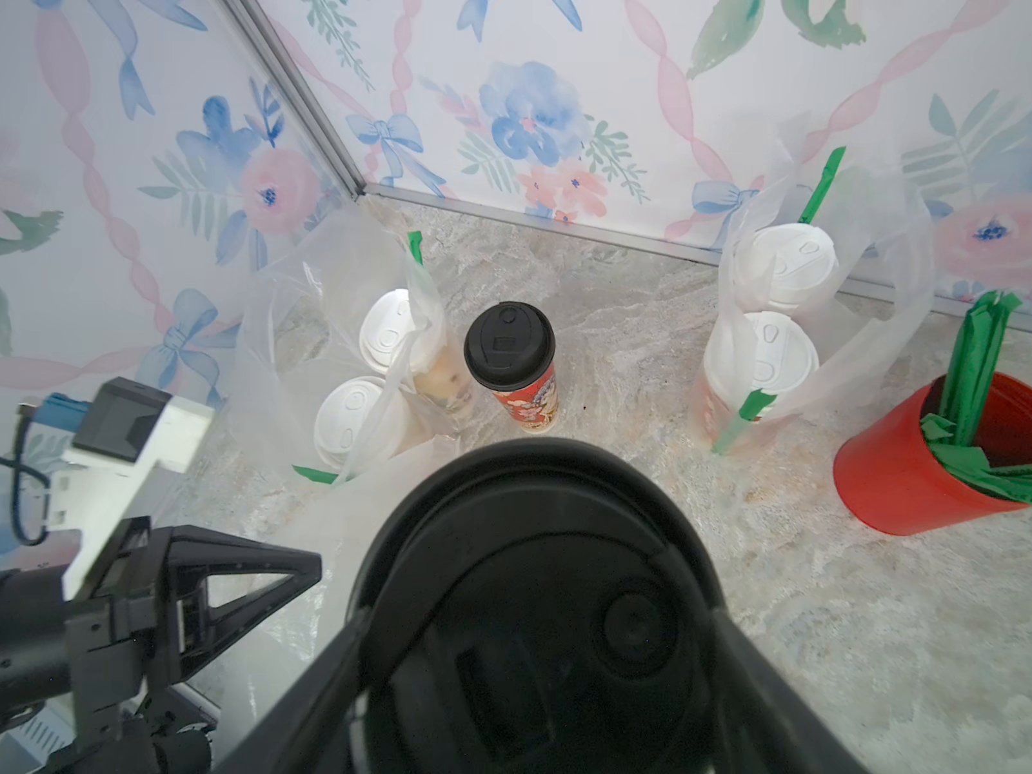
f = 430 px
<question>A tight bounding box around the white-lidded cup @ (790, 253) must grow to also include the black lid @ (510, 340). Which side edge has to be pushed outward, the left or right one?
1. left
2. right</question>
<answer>1</answer>
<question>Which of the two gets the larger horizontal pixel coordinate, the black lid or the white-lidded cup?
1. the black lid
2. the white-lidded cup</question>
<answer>2</answer>
